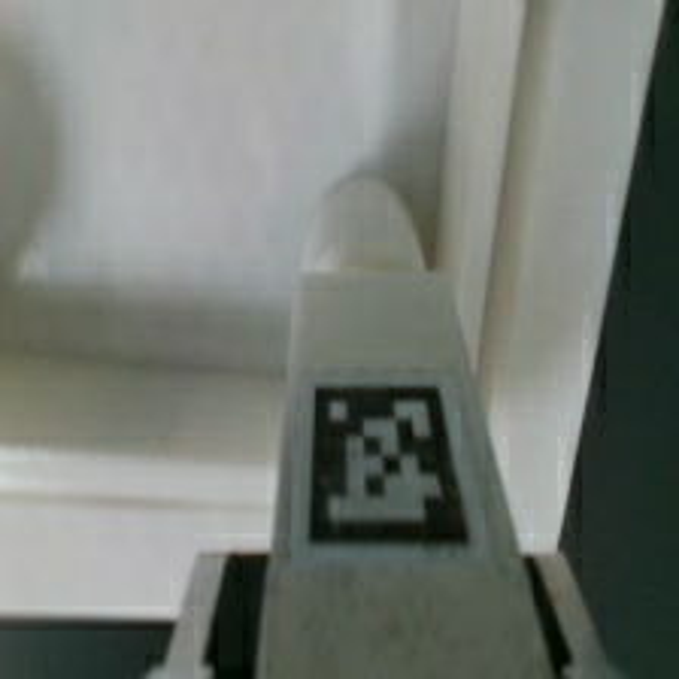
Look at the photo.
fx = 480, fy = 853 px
How far do you reckon pixel (113, 528) is from pixel (462, 119) (centimeters)? -> 10.3 centimeters.
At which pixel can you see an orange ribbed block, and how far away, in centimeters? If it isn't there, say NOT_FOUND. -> NOT_FOUND
Length of the straight line joining pixel (50, 456) and pixel (647, 210) (centimeters)? -> 15.9 centimeters.
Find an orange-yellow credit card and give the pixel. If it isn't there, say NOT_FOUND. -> NOT_FOUND
How far does the camera sit from the raised wall at (501, 183) (centimeters)? If it isn't there, say NOT_FOUND. -> 10.0 centimeters.
